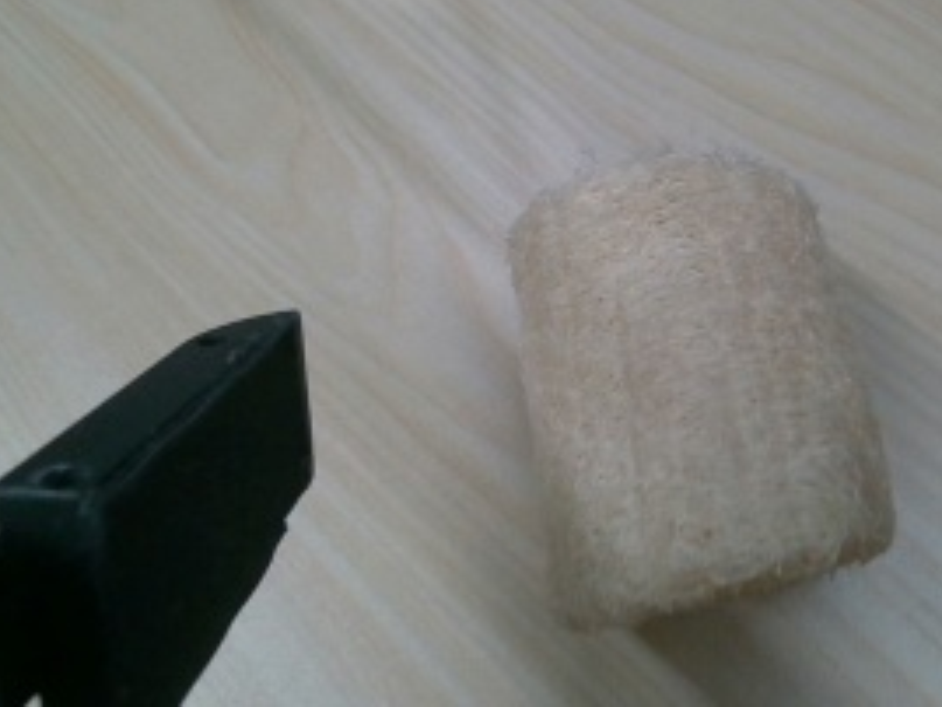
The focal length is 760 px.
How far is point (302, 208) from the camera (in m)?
0.204
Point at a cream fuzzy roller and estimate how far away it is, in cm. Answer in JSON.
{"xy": [705, 432], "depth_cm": 11.4}
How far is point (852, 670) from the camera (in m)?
0.152
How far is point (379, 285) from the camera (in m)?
0.193
